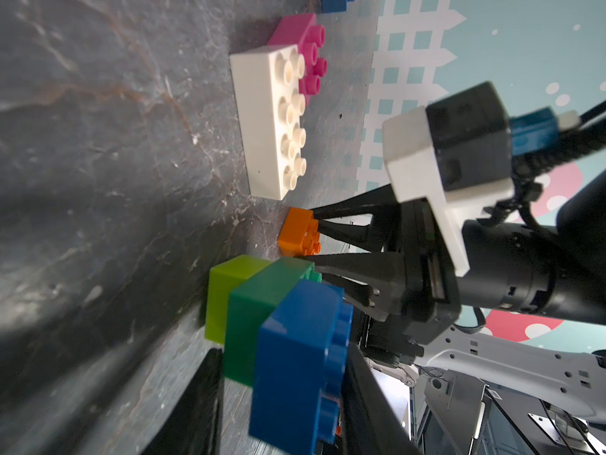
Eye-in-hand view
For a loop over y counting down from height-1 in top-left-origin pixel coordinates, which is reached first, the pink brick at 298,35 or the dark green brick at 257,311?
the dark green brick

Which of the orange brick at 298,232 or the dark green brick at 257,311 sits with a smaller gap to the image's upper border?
the orange brick

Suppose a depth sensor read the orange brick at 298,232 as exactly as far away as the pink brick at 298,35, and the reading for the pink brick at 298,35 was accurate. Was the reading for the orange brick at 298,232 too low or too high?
too low

